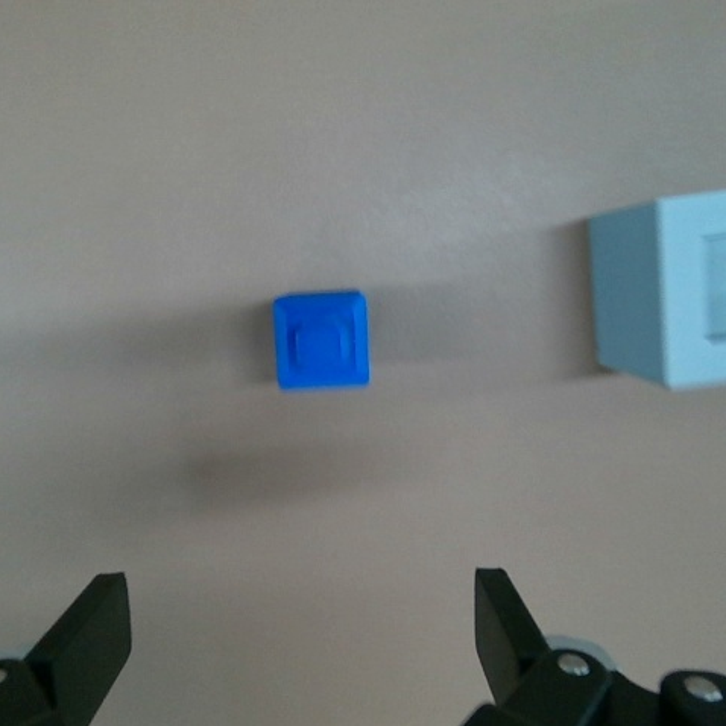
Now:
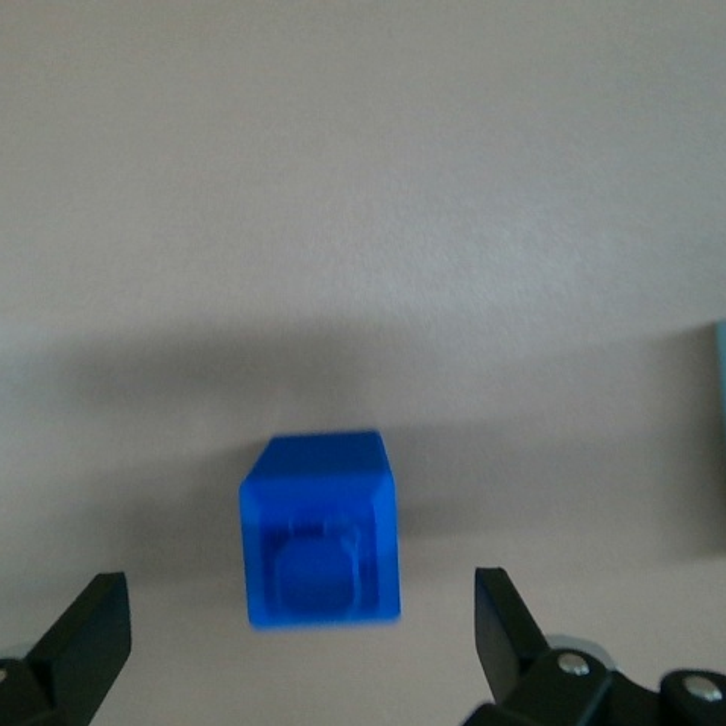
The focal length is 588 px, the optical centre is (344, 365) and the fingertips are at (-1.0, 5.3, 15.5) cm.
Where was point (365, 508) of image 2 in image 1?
[349, 313]
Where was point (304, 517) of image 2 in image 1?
[312, 317]
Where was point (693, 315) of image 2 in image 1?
[574, 211]
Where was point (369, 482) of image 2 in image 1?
[351, 298]
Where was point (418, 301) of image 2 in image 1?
[386, 200]
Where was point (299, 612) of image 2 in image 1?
[310, 374]
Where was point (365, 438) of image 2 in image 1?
[349, 292]
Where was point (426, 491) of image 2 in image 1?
[390, 332]
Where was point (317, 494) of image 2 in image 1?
[320, 304]
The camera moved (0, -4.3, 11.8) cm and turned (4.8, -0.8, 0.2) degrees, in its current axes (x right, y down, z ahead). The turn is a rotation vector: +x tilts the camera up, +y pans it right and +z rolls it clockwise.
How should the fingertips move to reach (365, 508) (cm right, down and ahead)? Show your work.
Same point in image 1: (349, 313)
Lens distortion: small
Without the rotation = (349, 313) rotated by (-4.8, 0.8, -0.2) degrees = (357, 362)
Disparity in y = 362 - 508 = -146 px
Pixels from centre = 362 - 365 = -3 px
Depth = (focal length * move down - pixels from centre * move ahead) / disparity = (588 * (-4.3) - (-3) * 11.8) / (-146) = (-2528.4 - (-35.4)) / (-146) = -2493 / (-146) = 17.1 cm
Right of the camera = (x - centre x) * depth / focal length = (365 - 344) * 17.1 / 588 = 0.6 cm
Down from the camera = (y - centre y) * depth / focal length = (508 - 365) * 17.1 / 588 = 4.2 cm
From the fingertips = (right, down, depth) - fingertips = (0.6, 4.2, 17.1) - (-1.0, 5.3, 15.5) = (1.6, -1.1, 1.6) cm
Between the fingers? no
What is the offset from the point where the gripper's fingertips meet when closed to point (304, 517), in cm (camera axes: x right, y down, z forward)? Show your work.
Same point in image 1: (312, 317)
Lens distortion: small
Without the rotation = (312, 317) rotated by (-4.8, 0.8, -0.2) degrees = (320, 366)
Disparity in y = 366 - 517 = -151 px
Pixels from centre = 366 - 365 = 1 px
Depth = (focal length * move down - pixels from centre * move ahead) / disparity = (588 * (-4.3) - 1 * 11.8) / (-151) = (-2528.4 - 11.8) / (-151) = -2540.2 / (-151) = 16.8 cm
Right of the camera = (x - centre x) * depth / focal length = (304 - 344) * 16.8 / 588 = -1.1 cm
Down from the camera = (y - centre y) * depth / focal length = (517 - 365) * 16.8 / 588 = 4.3 cm
From the fingertips = (right, down, depth) - fingertips = (-1.1, 4.3, 16.8) - (-1.0, 5.3, 15.5) = (-0.1, -1.0, 1.3) cm
Between the fingers? maybe
